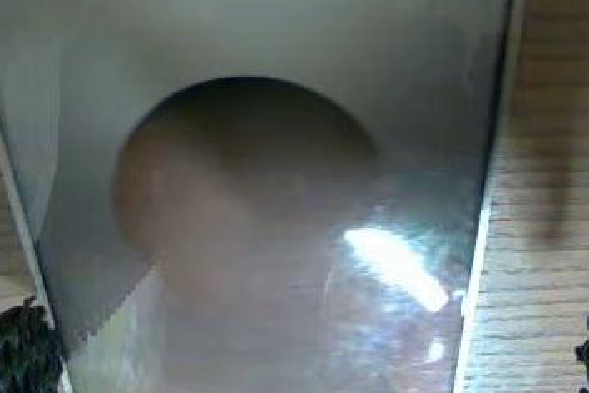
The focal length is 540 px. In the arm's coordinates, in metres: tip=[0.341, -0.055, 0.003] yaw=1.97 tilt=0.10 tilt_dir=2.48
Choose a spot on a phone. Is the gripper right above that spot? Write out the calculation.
Phone: pixel (240, 14)
Where the gripper would land: (324, 316)
Offset right in the image ≈ -0.012 m
Offset up in the image ≈ 0.056 m
Image right, in the arm's axes = (cos(yaw), sin(yaw)) = (cos(1.97), sin(1.97)) = (-0.389, 0.921)
Image up, in the arm's axes = (-sin(yaw), cos(yaw)) = (-0.921, -0.389)
Move = offset right * image right + offset up * image up = -0.012 * (-0.389, 0.921) + 0.056 * (-0.921, -0.389) = (-0.047, -0.033) m
New position = tip + move = (0.341, -0.055) + (-0.047, -0.033) = (0.294, -0.088) m
Distance to move = sqrt((-0.047)^2 + (-0.033)^2) = 0.057 m
Lined up (within 0.02 m)? 0.057 >= 0.02, so no
